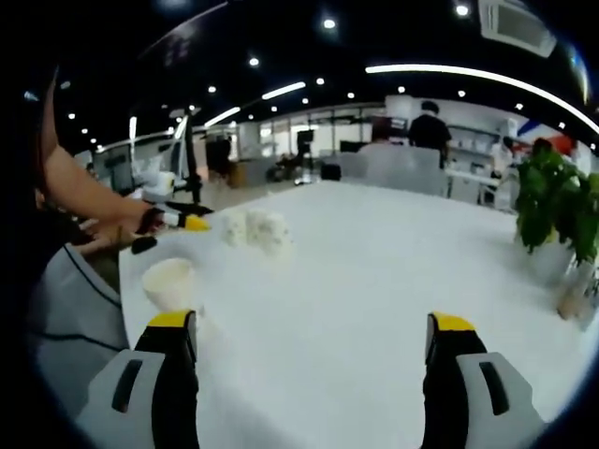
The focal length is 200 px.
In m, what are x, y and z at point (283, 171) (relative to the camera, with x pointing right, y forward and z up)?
(-0.788, 5.762, 1.679)

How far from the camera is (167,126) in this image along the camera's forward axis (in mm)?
4387

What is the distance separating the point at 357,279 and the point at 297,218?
0.35 m

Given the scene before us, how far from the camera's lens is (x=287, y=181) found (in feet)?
18.66

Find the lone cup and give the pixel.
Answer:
[168, 283]

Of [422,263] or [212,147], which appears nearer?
[422,263]

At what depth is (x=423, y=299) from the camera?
0.858 ft

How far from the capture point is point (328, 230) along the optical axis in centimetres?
53.2

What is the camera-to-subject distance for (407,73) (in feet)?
9.63

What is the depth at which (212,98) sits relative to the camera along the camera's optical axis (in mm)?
3903

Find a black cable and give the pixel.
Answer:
(89, 281)

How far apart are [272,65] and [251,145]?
280.6cm

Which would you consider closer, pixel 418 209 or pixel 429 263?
pixel 429 263

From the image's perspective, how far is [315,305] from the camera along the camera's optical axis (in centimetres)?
27.6

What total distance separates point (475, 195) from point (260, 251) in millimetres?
2760

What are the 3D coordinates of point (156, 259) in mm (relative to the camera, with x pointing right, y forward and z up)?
(-390, 392, -82)

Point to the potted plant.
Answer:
(552, 210)

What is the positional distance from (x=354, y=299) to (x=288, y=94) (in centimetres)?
636.5

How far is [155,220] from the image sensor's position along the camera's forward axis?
1.071ft

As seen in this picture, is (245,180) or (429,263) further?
(245,180)
